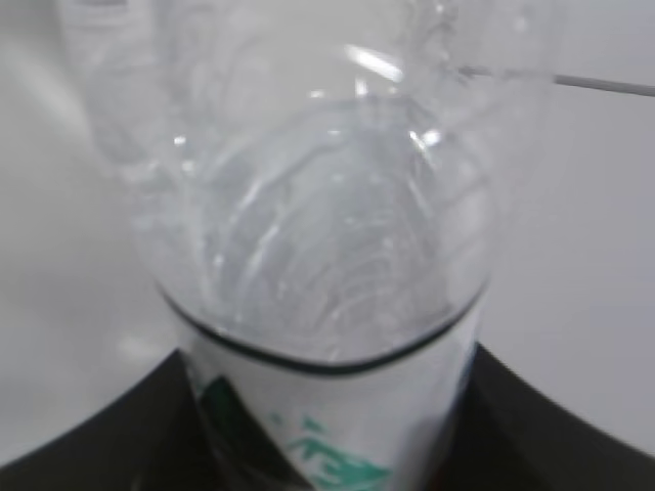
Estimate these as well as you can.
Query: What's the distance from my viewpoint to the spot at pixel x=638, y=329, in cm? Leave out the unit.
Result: 27.1
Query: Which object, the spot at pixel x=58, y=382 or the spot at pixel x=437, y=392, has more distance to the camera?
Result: spot at pixel x=58, y=382
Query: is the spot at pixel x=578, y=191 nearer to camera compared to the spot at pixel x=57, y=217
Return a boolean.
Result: False
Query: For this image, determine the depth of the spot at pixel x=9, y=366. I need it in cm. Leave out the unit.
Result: 18.6
